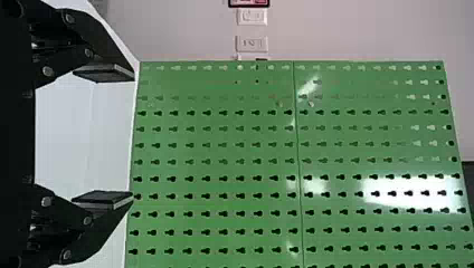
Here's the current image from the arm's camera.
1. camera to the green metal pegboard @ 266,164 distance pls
Somewhere near 28.3 inches.
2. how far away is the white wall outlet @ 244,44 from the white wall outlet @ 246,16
My estimate is 4.9 inches.
